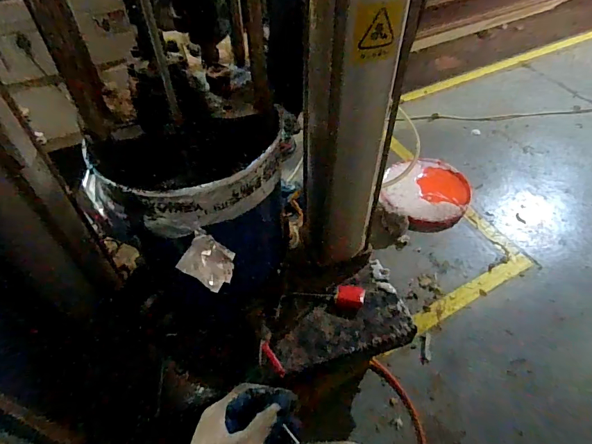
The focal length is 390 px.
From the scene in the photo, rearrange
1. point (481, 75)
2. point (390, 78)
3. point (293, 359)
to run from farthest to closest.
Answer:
1. point (481, 75)
2. point (293, 359)
3. point (390, 78)

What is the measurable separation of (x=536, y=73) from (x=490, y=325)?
1.353 metres

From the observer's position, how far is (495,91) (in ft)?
5.391

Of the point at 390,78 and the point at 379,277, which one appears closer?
the point at 390,78

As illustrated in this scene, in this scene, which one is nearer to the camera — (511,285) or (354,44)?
(354,44)

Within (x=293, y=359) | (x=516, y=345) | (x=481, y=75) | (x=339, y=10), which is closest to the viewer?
(x=339, y=10)

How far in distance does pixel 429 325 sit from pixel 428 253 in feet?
0.742

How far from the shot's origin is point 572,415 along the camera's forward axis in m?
0.893

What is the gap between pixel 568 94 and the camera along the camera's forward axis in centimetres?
167.9

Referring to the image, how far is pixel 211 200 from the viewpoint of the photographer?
0.526m

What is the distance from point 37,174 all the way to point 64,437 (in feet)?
1.674

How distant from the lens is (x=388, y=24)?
0.502 m

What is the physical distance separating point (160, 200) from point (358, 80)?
314mm

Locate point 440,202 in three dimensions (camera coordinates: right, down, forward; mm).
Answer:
(458, -63, 1248)

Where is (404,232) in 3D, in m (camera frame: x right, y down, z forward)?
(0.322, 0.032, 1.171)

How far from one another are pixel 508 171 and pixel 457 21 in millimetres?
851

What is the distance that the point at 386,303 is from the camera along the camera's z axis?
0.841 meters

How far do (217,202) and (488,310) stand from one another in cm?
84.3

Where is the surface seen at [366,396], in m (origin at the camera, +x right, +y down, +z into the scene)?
(0.161, 0.401, 0.905)

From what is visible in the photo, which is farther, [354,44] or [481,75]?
[481,75]

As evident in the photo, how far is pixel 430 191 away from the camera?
4.210 ft

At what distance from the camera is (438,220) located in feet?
3.923

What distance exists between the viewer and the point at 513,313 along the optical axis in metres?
1.039
